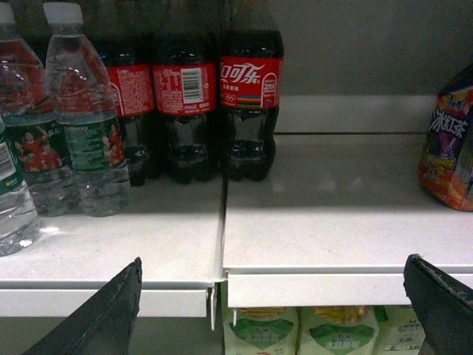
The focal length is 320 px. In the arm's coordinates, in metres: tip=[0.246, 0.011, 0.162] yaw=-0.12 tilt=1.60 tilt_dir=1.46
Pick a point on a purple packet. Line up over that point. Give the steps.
Purple packet: at (457, 143)
Going straight down, the gripper lands: below the picture
Offset right in the picture ≈ 0.232 m
Offset up in the picture ≈ 0.269 m
Picture right, in the arm's axes = (cos(yaw), sin(yaw)) = (cos(-0.12), sin(-0.12)) = (0.993, -0.120)
Picture up, in the arm's axes = (-sin(yaw), cos(yaw)) = (0.120, 0.993)
Move = offset right × picture right + offset up × picture up = 0.232 × (0.993, -0.120) + 0.269 × (0.120, 0.993) = (0.263, 0.239) m
Goal = tip + move = (0.246, 0.011) + (0.263, 0.239) = (0.509, 0.250) m
Distance to move = √(0.263² + 0.239²) = 0.355 m
Already lined up (within 0.02 m)? 0.355 ≥ 0.02, so no
